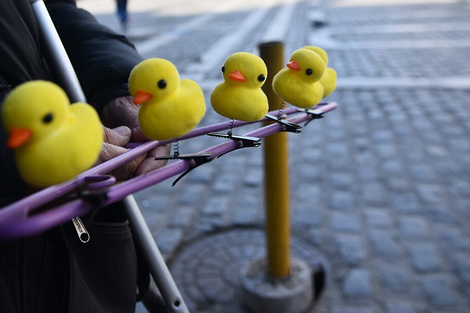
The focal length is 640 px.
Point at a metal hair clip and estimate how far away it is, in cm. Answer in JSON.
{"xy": [238, 138], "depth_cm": 47.3}
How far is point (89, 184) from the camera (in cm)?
42.4
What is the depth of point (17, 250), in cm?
47.0
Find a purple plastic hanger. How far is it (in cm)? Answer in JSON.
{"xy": [104, 182], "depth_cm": 42.3}
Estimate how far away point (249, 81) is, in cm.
46.9
